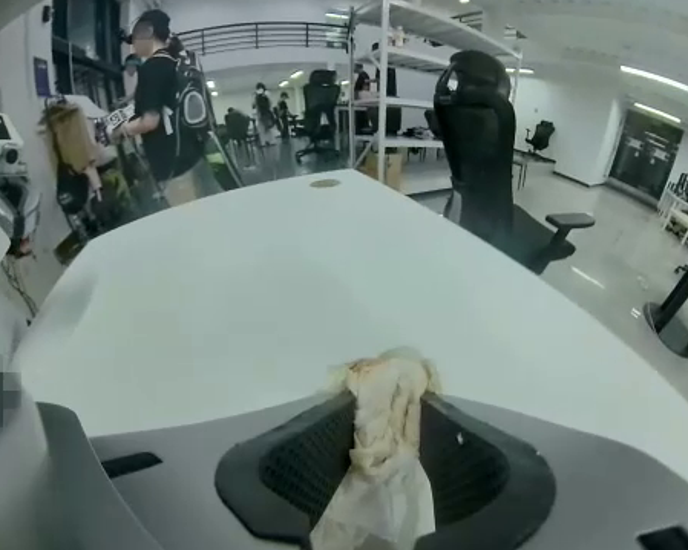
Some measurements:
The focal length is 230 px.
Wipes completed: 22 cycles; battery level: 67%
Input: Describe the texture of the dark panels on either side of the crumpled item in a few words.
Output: Fine mesh-like grid
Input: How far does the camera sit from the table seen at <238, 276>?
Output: 20.7 centimetres.
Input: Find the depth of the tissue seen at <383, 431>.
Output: 9.3 centimetres.
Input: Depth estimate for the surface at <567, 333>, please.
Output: 11.3 centimetres.
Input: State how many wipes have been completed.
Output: 22 cycles
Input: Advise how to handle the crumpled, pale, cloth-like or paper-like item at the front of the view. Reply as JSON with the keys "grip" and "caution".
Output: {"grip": "pinch a raised fold gently and lift straight up", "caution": "it looks soft and thin, so avoid pulling hard in case it tears or snags"}
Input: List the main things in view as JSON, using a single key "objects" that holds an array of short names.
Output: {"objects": ["white tabletop", "crumpled pale item", "black office chairs", "white shelving unit", "person with a backpack", "people in the background", "balcony railing", "ceiling lights"]}
